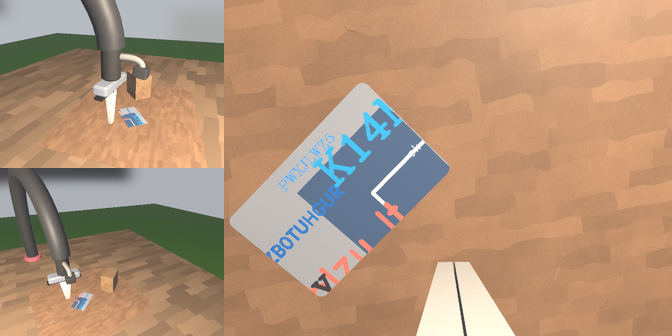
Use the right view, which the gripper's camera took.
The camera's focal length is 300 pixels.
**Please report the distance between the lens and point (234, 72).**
about 12.2 cm

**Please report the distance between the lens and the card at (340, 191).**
about 13.2 cm

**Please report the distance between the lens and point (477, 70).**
about 12.9 cm

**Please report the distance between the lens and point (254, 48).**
about 12.2 cm

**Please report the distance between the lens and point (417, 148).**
about 13.1 cm

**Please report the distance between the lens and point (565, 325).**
about 15.1 cm

